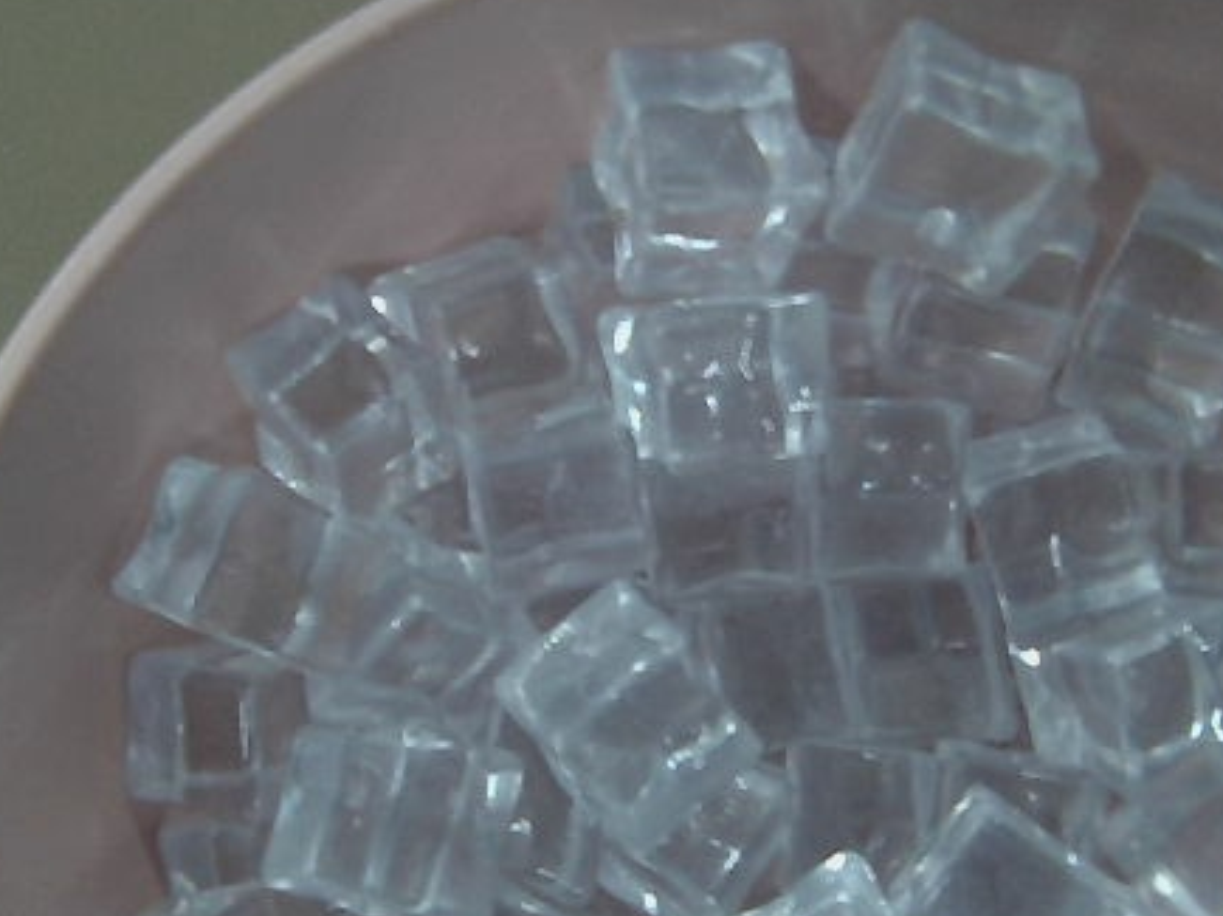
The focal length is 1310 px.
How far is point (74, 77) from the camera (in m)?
0.244
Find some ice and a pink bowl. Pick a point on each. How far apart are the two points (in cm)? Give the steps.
Ice: at (708, 170), depth: about 15.9 cm
Pink bowl: at (421, 128), depth: about 15.3 cm
Offset across the image: about 3.4 cm
Depth offset = 15.9 - 15.3 = 0.6 cm
Straight-line distance = sqrt(offset across the image^2 + depth offset^2) = sqrt(3.4^2 + 0.6^2) = 3.5 cm
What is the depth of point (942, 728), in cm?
17.2
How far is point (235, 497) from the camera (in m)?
0.161
